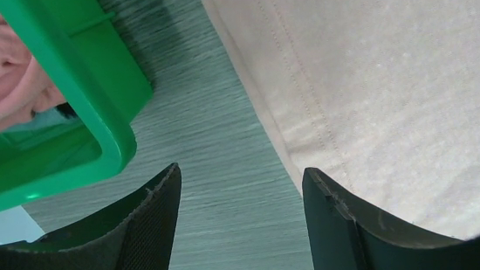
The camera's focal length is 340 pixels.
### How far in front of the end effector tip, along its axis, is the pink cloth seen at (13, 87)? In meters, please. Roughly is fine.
Looks like 0.05 m.

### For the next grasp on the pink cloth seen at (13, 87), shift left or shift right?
Going by the photo, left.

